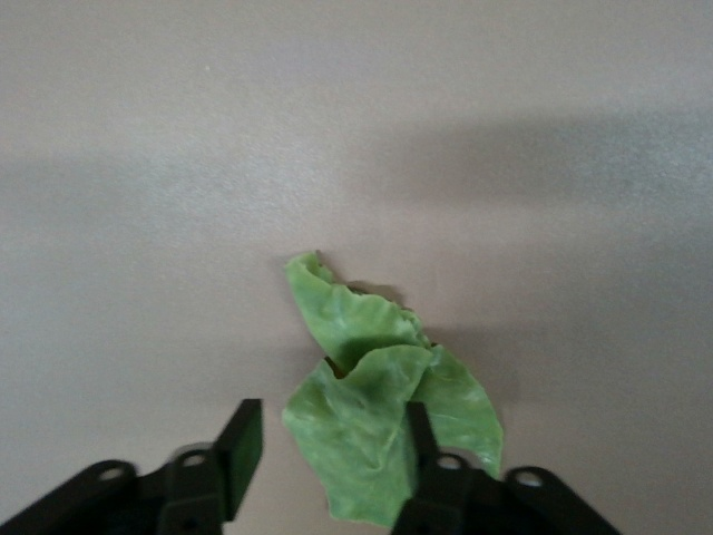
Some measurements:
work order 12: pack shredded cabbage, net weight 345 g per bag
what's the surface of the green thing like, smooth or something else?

wrinkled and creased

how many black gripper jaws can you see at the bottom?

two

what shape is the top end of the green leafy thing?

it narrows into an uneven, tapered tip.

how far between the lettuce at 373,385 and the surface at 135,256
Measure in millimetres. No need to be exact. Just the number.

129

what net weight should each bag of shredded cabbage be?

each bag should be 345 g.

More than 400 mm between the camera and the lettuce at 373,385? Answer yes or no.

No.

